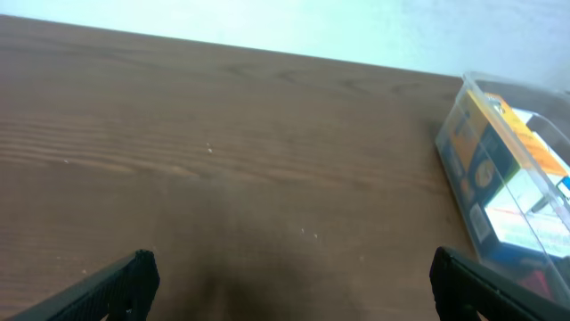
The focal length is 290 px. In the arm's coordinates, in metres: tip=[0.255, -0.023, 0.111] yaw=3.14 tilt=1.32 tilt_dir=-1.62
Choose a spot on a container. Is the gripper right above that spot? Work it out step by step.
Container: at (501, 141)
Going straight down, the gripper lands: below the picture
Error right in the picture: about 0.204 m
Error up in the picture: about 0.158 m
Picture right, in the arm's axes = (cos(yaw), sin(yaw)) = (cos(3.14), sin(3.14)) = (-1.000, 0.002)
Picture up, in the arm's axes = (-sin(yaw), cos(yaw)) = (-0.002, -1.000)
Move = error right * picture right + error up * picture up = 0.204 * (-1.000, 0.002) + 0.158 * (-0.002, -1.000) = (-0.204, -0.158) m
Goal = tip + move = (0.255, -0.023) + (-0.204, -0.158) = (0.051, -0.181) m
Length of the move = sqrt((-0.204)^2 + (-0.158)^2) = 0.258 m
Lined up (within 0.02 m)? 0.258 >= 0.02, so no
